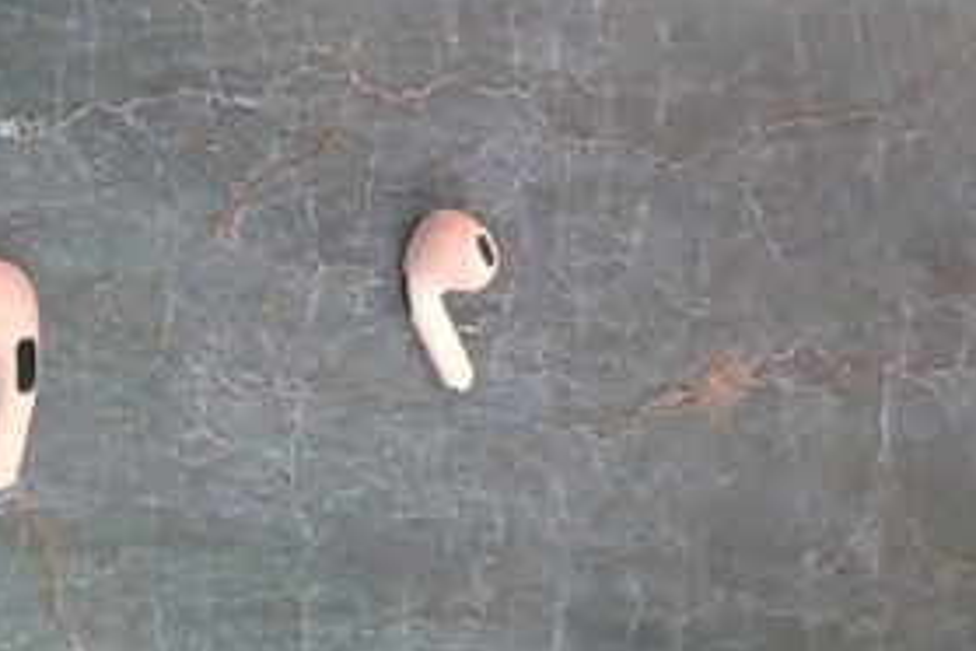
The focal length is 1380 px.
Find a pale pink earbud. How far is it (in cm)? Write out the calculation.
Location: (453, 253)
Opposite edges: (429, 355), (462, 216)
Span in the image = √((462 - 429)² + (355 - 216)²) = 143 px
Real span ≈ 2.6 cm
Distance = focal length × real span / span in the image = 1380 × 2.6 / 143 = 25.1 cm
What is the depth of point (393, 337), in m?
0.245
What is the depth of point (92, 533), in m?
0.208
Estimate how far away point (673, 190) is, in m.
0.294
